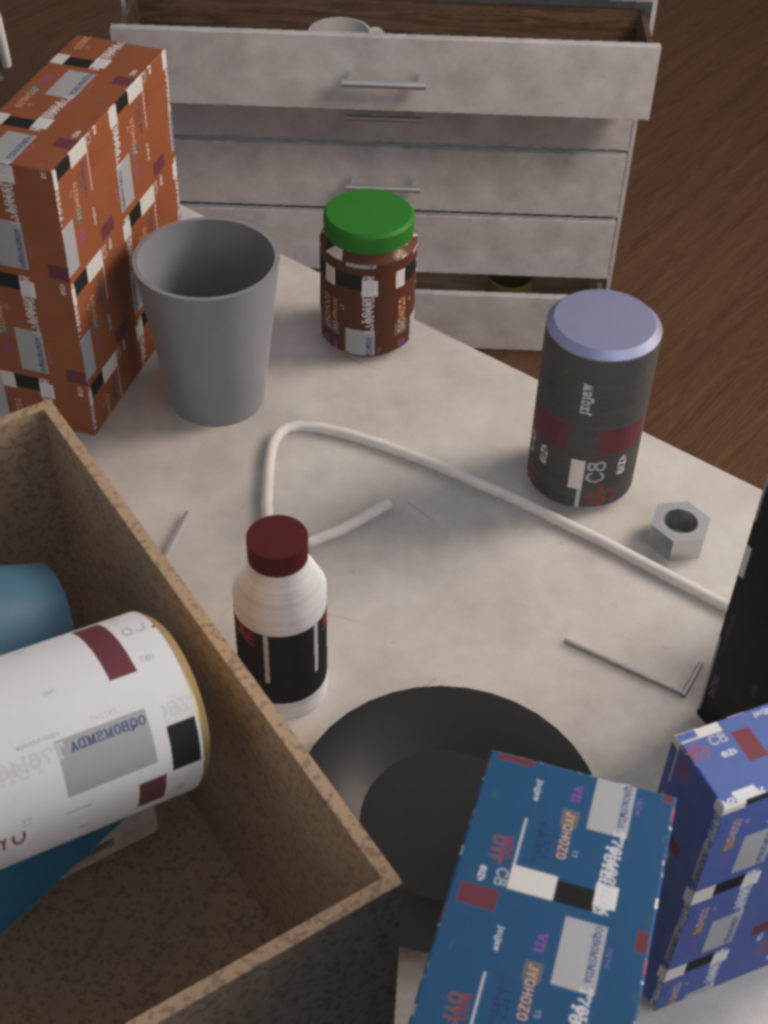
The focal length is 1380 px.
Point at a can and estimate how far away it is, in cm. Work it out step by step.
Position in the image: (592, 397)
Edge pixels: (578, 507), (609, 290)
Apparent size = sqrt((609 - 578)^2 + (507 - 290)^2) = 219 px
Actual size ≈ 13.2 cm
Depth = focal length * actual size / apparent size = 1380 * 13.2 / 219 = 83.2 cm
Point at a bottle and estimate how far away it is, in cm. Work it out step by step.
Position in the image: (282, 616)
Edge pixels: (234, 618), (326, 618)
Apparent size = 326 - 234 = 92 px
Actual size ≈ 4.6 cm
Depth = focal length * actual size / apparent size = 1380 * 4.6 / 92 = 69.0 cm
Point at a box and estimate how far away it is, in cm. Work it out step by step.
Position in the image: (81, 225)
Edge pixels: (90, 37), (90, 434)
Apparent size = 434 - 37 = 397 px
Actual size ≈ 24.7 cm
Depth = focal length * actual size / apparent size = 1380 * 24.7 / 397 = 85.9 cm
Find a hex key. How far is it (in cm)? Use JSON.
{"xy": [639, 673], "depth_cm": 75.0}
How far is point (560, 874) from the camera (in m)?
0.416
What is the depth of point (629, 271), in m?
2.548
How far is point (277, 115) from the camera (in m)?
2.115
